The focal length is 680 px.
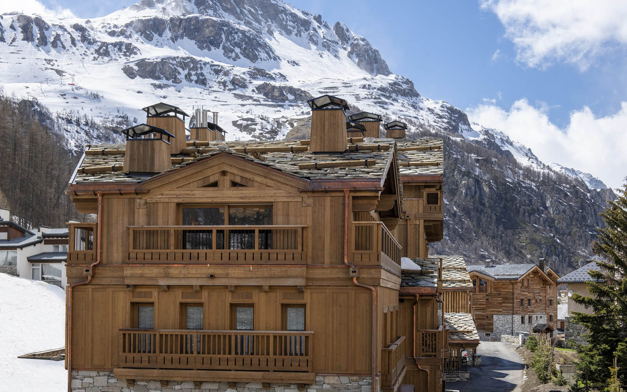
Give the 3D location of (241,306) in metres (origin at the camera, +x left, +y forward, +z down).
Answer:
(1.92, 18.06, 2.95)

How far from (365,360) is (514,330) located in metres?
59.9

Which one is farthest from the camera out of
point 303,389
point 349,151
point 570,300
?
point 570,300

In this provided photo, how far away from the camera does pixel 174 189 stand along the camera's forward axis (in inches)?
720

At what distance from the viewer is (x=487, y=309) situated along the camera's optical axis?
238 feet

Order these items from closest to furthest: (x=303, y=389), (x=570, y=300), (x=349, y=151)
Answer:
(x=303, y=389)
(x=349, y=151)
(x=570, y=300)

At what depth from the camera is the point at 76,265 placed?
18469 millimetres

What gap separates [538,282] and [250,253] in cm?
6453

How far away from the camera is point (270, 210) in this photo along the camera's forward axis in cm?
1811

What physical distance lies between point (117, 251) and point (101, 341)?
243 cm

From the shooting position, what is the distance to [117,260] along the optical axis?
722 inches

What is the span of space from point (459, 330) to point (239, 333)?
21983 mm

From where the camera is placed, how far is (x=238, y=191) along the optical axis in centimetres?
1803

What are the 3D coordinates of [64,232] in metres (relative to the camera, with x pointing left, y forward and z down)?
(23.49, 64.12, 3.44)

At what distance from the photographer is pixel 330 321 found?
17188mm

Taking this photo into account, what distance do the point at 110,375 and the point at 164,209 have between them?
464cm

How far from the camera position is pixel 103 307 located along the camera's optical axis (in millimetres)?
18312

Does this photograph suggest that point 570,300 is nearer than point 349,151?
No

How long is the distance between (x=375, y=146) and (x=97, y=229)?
8.31 meters

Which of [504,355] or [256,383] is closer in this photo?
[256,383]

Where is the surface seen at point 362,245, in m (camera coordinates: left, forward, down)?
(-1.25, 17.33, 1.27)

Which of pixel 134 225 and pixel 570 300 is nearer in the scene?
pixel 134 225

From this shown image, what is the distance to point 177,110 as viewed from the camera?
931 inches
